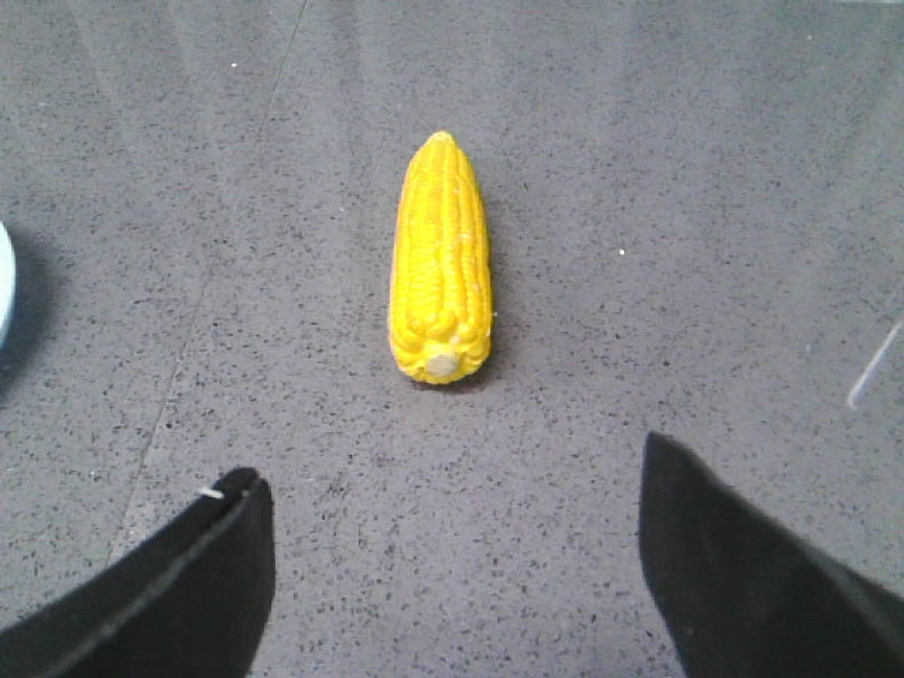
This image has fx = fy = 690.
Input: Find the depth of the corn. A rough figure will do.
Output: 299 mm.
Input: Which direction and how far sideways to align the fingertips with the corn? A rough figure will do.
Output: 7 mm to the left.
